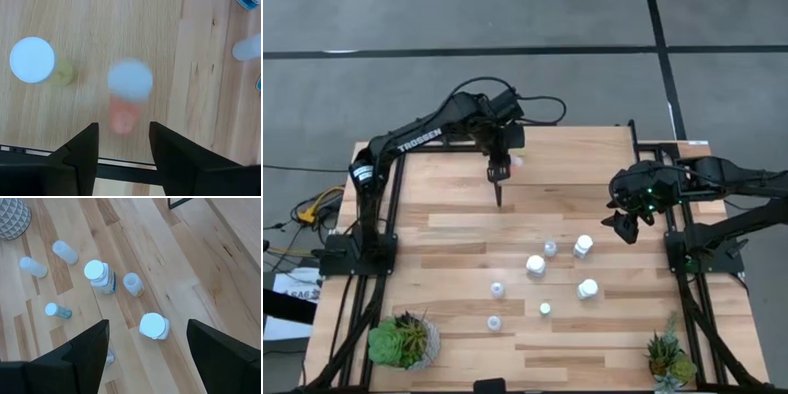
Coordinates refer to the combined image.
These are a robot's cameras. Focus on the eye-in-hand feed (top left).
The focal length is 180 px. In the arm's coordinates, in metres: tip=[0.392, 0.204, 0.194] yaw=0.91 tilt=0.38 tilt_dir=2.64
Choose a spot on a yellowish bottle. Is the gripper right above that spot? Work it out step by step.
Yellowish bottle: at (41, 62)
Where the gripper would land: (122, 122)
Gap right in the image ~ -0.047 m
Gap up in the image ~ 0.039 m
Image right, in the arm's axes = (cos(yaw), sin(yaw)) = (cos(0.91), sin(0.91)) = (0.614, 0.790)
Image up, in the arm's axes = (-sin(yaw), cos(yaw)) = (-0.790, 0.614)
Move = gap right * image right + gap up * image up = -0.047 * (0.614, 0.790) + 0.039 * (-0.790, 0.614) = (-0.060, -0.013) m
Goal = tip + move = (0.392, 0.204) + (-0.060, -0.013) = (0.332, 0.191) m
Distance to move = sqrt((-0.060)**2 + (-0.013)**2) = 0.061 m
Lined up (within 0.02 m)? 0.061 >= 0.02, so no
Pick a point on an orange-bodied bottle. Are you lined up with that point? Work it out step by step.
Orange-bodied bottle: at (124, 103)
Where the gripper would land: (122, 122)
Gap right in the image ~ 0.002 m
Gap up in the image ~ 0.017 m
Image right, in the arm's axes = (cos(yaw), sin(yaw)) = (cos(0.91), sin(0.91)) = (0.614, 0.790)
Image up, in the arm's axes = (-sin(yaw), cos(yaw)) = (-0.790, 0.614)
Move = gap right * image right + gap up * image up = 0.002 * (0.614, 0.790) + 0.017 * (-0.790, 0.614) = (-0.012, 0.012) m
Goal = tip + move = (0.392, 0.204) + (-0.012, 0.012) = (0.380, 0.216) m
Distance to move = sqrt((-0.012)**2 + 0.012**2) = 0.017 m
Lined up (within 0.02 m)? 0.017 < 0.02, so yes
